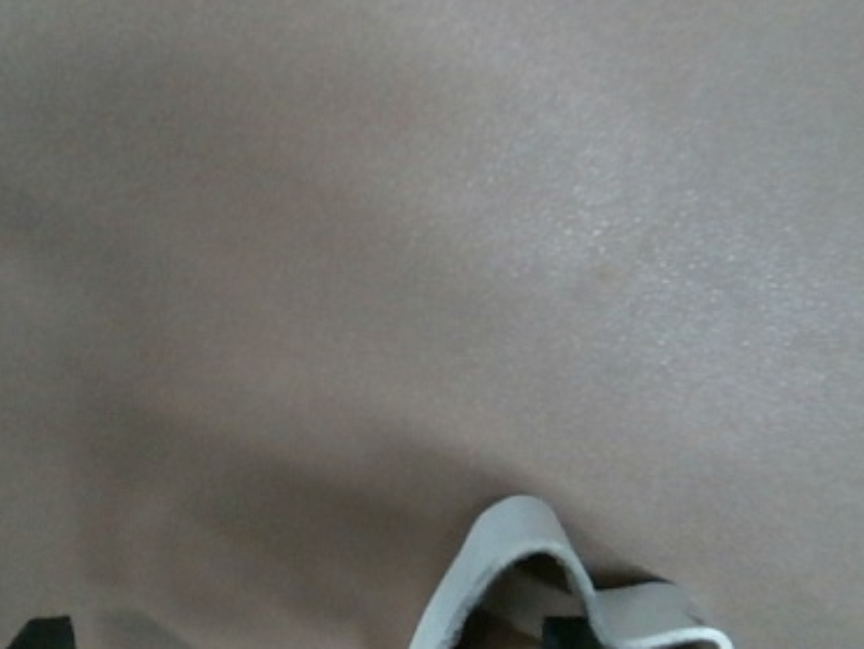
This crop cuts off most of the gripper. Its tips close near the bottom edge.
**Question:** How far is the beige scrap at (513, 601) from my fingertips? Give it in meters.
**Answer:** 0.038 m

